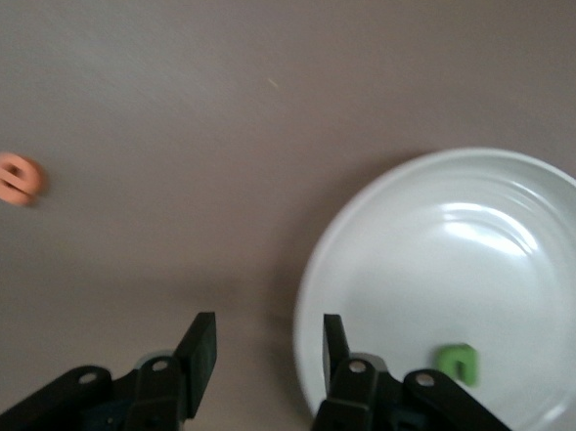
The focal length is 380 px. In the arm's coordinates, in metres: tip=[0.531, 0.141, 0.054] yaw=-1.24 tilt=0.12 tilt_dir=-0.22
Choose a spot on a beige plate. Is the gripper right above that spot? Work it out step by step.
Beige plate: pixel (489, 256)
Going straight down, the gripper lands at: (270, 297)
Gap right in the picture ≈ 0.130 m
Gap up in the picture ≈ 0.023 m
Picture right, in the arm's axes = (cos(yaw), sin(yaw)) = (cos(-1.24), sin(-1.24)) = (0.325, -0.946)
Picture up, in the arm's axes = (-sin(yaw), cos(yaw)) = (0.946, 0.325)
Move = gap right × picture right + gap up × picture up = 0.130 × (0.325, -0.946) + 0.023 × (0.946, 0.325) = (0.064, -0.116) m
New position = tip + move = (0.531, 0.141) + (0.064, -0.116) = (0.595, 0.025) m
Length of the move = √(0.064² + (-0.116)²) = 0.132 m
Lined up (within 0.02 m)? 0.132 ≥ 0.02, so no
